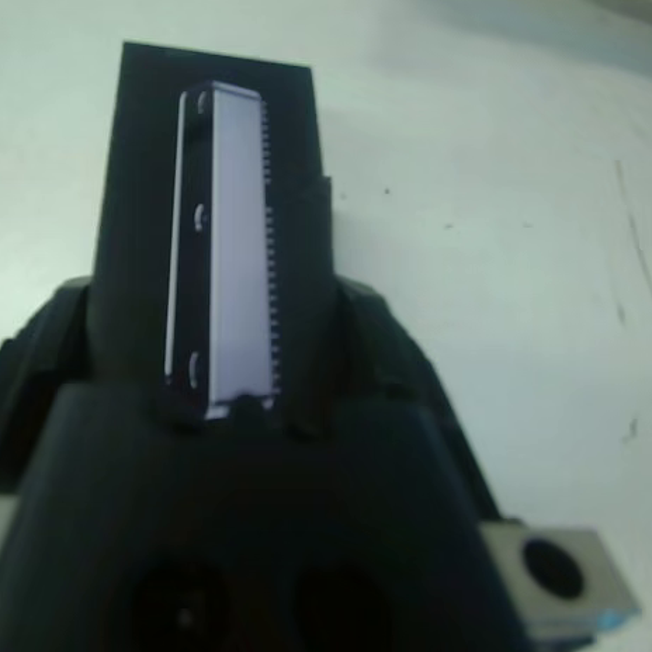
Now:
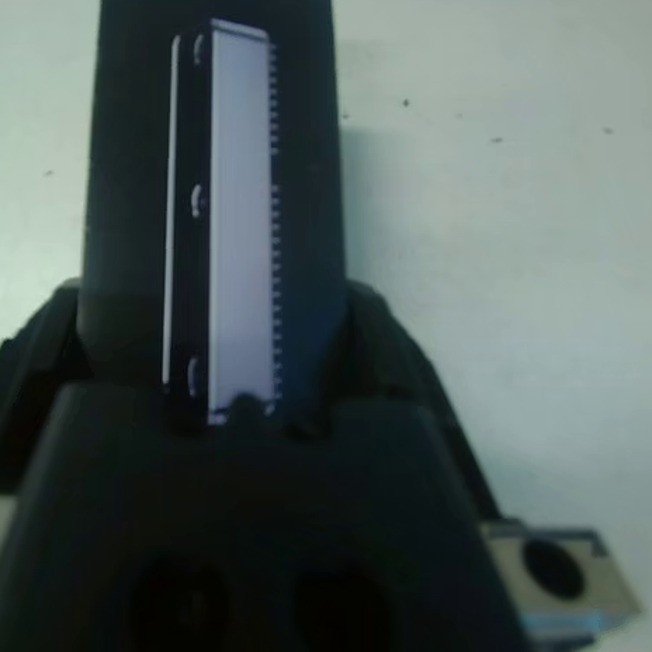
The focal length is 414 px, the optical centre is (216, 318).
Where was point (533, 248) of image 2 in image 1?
[456, 304]
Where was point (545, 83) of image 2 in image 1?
[473, 192]
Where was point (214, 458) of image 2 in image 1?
on the gripper
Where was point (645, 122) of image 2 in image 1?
[538, 224]
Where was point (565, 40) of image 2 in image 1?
[489, 162]
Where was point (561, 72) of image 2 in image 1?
[484, 185]
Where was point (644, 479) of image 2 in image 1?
[522, 463]
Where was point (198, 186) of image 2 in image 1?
moved
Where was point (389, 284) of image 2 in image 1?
hidden
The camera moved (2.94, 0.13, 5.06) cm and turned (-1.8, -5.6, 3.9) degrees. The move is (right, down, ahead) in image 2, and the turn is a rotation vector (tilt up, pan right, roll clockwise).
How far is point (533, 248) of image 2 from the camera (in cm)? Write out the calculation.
In image 1: (456, 304)
Lens distortion: small
With the camera's turn undone = (456, 304) rotated by (1.8, 5.6, -3.9) degrees = (512, 271)
Parallax in y = 271 - 248 = 23 px
Pixels from centre = 271 - 318 = -47 px
Depth = (focal length * move down - pixels from centre * move ahead) / parallax = (414 * 0.13 - (-47) * 5.06) / 23 = (53.82 - (-237.82)) / 23 = 291.64 / 23 = 12.7 cm
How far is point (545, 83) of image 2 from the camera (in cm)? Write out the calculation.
In image 1: (473, 192)
Lens distortion: too large to triangulate
Depth by eye ≈ 13.1 cm
